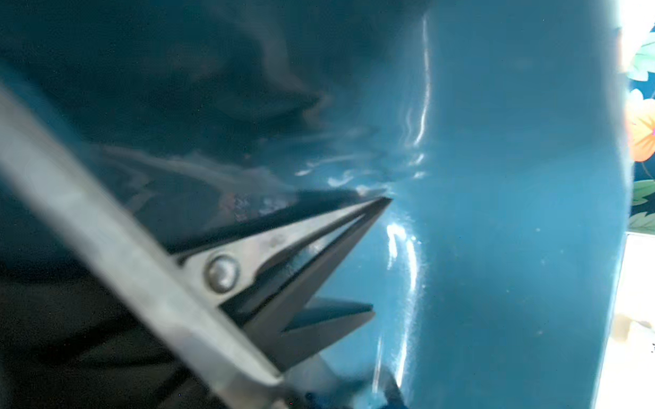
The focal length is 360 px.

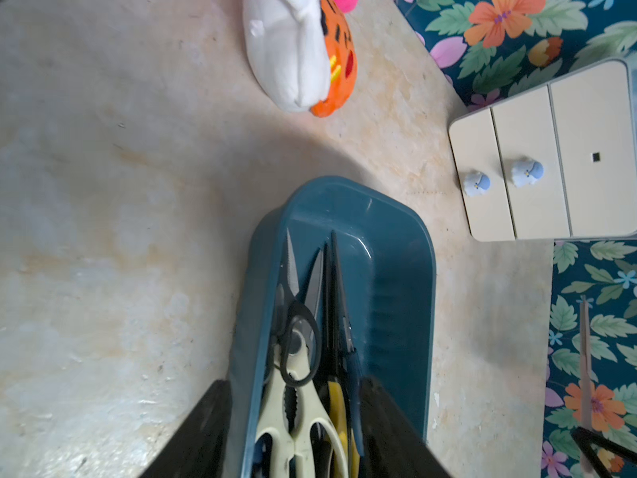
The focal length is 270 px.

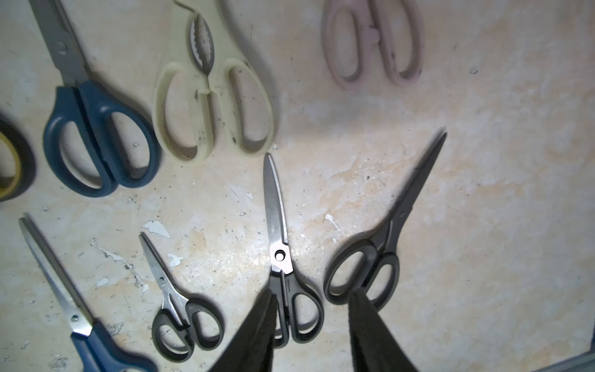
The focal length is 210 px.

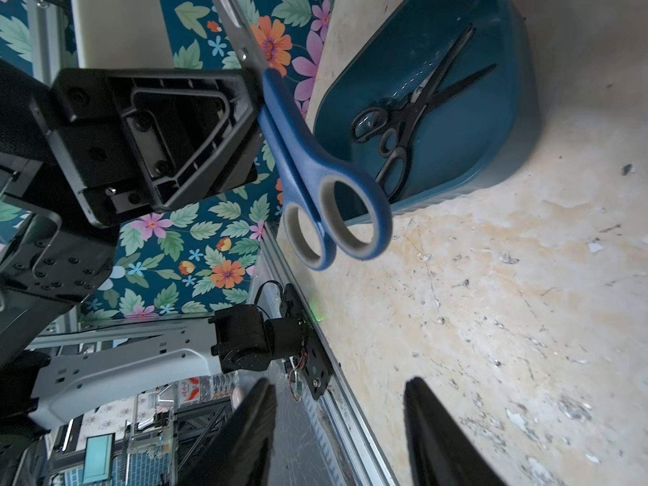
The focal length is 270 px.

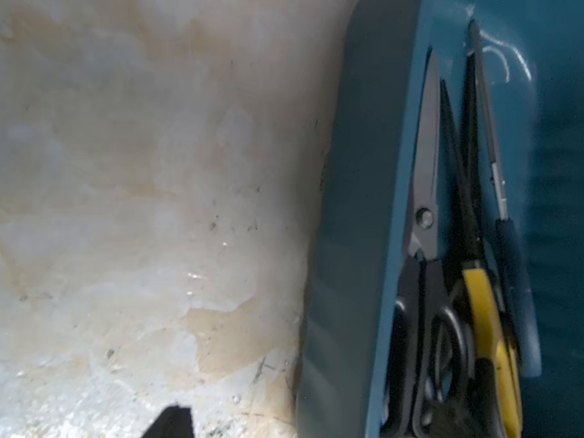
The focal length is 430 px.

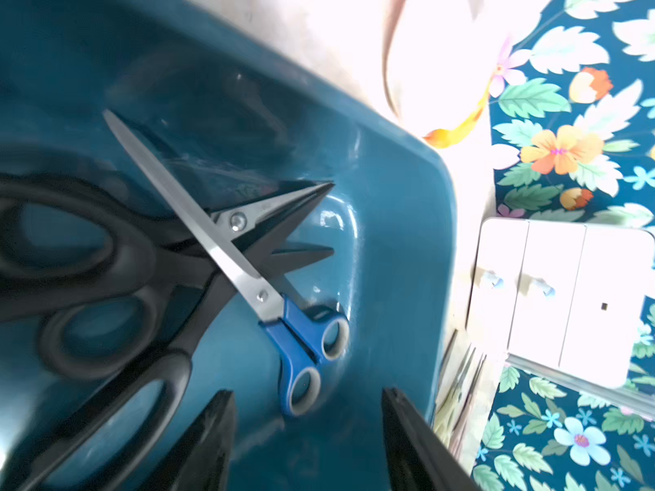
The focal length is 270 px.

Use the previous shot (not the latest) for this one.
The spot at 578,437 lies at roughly 0.21 meters from the camera.
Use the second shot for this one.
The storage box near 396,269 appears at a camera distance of 0.26 meters.
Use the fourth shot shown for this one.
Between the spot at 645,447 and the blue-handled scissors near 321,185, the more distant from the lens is the spot at 645,447.
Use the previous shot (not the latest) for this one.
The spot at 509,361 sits 0.20 meters from the camera.
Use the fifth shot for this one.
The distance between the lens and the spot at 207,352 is 0.18 meters.
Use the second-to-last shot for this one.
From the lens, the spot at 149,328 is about 0.17 meters away.
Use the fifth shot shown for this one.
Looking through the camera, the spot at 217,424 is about 0.18 meters away.
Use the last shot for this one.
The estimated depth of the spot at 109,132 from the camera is 0.09 meters.
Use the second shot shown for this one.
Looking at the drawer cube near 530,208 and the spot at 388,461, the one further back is the drawer cube near 530,208.
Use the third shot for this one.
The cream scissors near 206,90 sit 0.15 meters from the camera.
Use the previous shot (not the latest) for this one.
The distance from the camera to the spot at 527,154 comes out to 0.24 meters.
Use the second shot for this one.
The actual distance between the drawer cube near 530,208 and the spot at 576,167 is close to 0.06 meters.
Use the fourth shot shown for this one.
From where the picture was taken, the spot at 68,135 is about 0.12 meters away.
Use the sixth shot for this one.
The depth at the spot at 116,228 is 0.08 meters.
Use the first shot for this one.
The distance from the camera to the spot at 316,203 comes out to 0.09 meters.
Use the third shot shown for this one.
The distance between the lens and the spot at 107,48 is 0.14 meters.
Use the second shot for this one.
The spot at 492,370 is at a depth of 0.46 meters.
